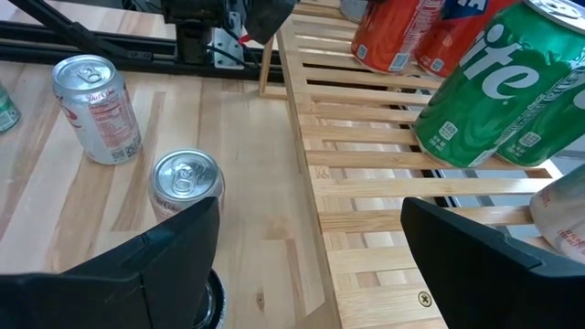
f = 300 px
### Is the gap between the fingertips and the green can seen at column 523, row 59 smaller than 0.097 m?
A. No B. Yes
A

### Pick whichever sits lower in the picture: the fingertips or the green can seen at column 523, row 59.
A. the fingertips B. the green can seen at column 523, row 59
A

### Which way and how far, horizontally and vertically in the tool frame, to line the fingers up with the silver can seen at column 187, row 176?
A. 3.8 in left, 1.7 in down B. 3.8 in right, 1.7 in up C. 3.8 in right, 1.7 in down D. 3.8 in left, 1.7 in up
A

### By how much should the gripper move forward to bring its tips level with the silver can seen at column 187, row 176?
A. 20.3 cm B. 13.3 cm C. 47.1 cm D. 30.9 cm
B

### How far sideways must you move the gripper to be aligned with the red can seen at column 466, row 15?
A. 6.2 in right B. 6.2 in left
A

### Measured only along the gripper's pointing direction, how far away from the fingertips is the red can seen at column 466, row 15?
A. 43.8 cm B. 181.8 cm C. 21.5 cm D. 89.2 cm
C

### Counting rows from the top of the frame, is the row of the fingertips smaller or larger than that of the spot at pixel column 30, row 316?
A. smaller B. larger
A

